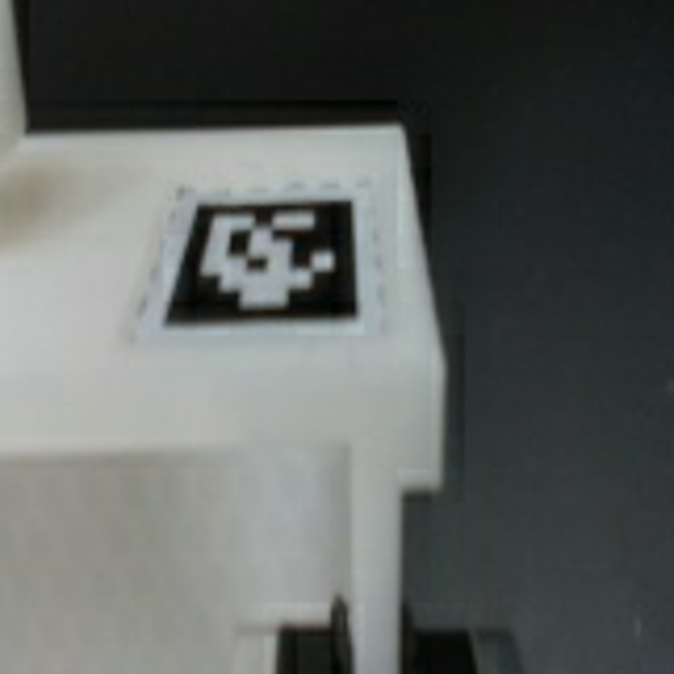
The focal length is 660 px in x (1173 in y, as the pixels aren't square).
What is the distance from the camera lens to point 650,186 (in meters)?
0.116

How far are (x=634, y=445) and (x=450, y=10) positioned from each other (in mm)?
57

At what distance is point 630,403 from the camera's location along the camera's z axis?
123mm

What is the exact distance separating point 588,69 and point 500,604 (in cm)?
6.0

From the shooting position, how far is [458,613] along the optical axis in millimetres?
134

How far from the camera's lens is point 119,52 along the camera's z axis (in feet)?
0.399

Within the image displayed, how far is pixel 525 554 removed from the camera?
130mm

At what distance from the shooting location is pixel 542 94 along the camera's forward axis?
115 millimetres

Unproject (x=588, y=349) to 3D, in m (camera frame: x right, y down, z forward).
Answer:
(0.046, 0.001, 0.122)

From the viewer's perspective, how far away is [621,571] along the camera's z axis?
0.128 meters

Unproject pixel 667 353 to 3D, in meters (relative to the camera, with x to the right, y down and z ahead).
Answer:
(0.060, 0.002, 0.121)

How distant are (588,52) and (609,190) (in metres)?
0.014

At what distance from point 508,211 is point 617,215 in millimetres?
19

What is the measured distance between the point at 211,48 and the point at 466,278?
0.172ft

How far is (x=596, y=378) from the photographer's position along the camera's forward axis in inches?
4.84

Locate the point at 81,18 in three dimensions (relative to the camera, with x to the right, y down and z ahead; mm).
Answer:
(-47, -33, 121)

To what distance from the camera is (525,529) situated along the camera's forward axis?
12.9 cm
